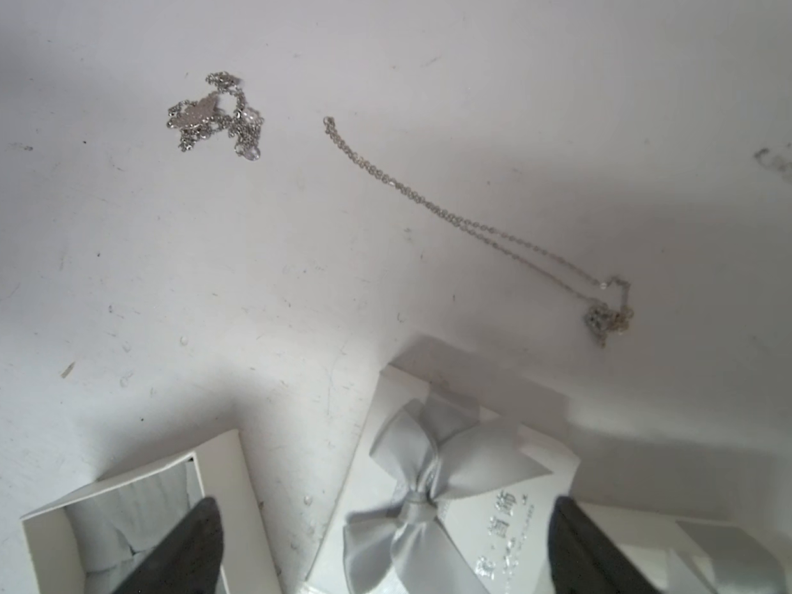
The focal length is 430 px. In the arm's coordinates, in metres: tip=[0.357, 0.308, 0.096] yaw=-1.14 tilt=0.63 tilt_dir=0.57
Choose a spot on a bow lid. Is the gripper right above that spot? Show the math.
Bow lid: at (438, 494)
Going straight down, the gripper lands at: (404, 458)
Error right in the image ≈ 0.012 m
Error up in the image ≈ -0.011 m
Image right, in the arm's axes = (cos(yaw), sin(yaw)) = (cos(-1.14), sin(-1.14)) = (0.418, -0.909)
Image up, in the arm's axes = (-sin(yaw), cos(yaw)) = (0.909, 0.418)
Move = error right × image right + error up × image up = 0.012 × (0.418, -0.909) + (-0.011) × (0.909, 0.418) = (-0.005, -0.016) m
New position = tip + move = (0.357, 0.308) + (-0.005, -0.016) = (0.352, 0.292) m
Length of the move = √((-0.005)² + (-0.016)²) = 0.017 m
Lined up (within 0.02 m)? 0.017 < 0.02, so yes
